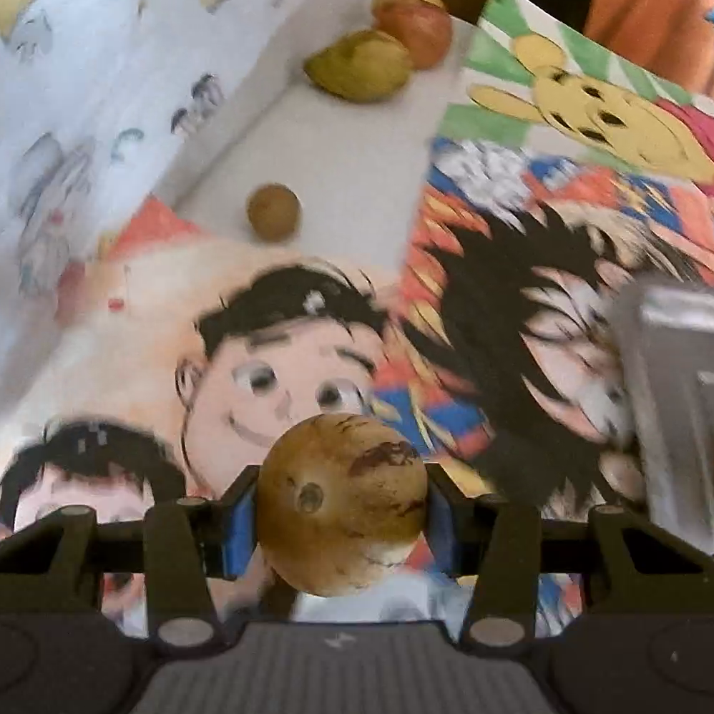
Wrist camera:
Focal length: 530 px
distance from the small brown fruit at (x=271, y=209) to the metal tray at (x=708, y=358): 23.2cm
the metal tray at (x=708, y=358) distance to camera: 22.4cm
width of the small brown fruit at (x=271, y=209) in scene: 2.5cm
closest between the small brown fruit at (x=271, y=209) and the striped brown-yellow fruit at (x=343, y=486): the striped brown-yellow fruit
